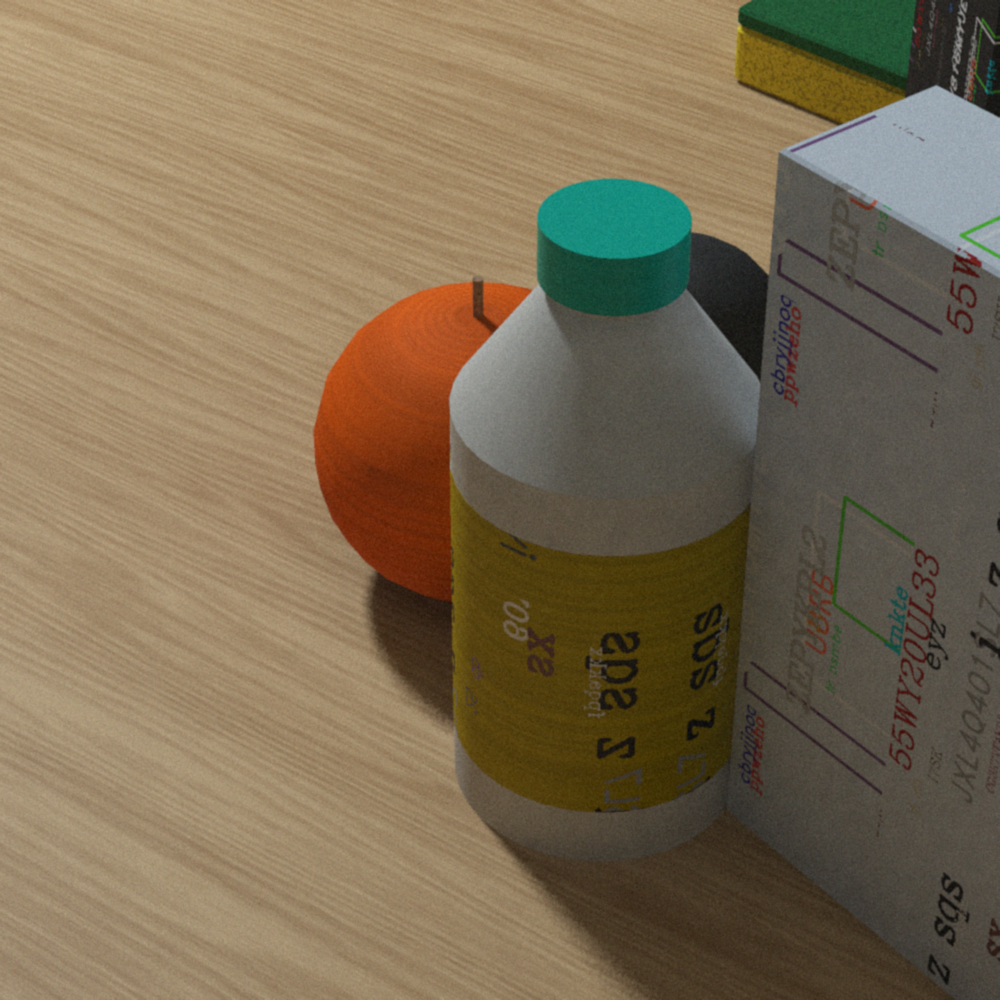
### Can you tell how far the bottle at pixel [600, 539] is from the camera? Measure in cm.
48.8

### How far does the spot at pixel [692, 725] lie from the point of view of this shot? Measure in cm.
52.5

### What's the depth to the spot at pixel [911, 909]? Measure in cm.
51.0

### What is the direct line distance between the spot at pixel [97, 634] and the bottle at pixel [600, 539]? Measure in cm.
16.6

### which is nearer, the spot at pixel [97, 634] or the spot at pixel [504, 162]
spot at pixel [97, 634]

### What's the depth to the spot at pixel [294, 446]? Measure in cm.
66.4

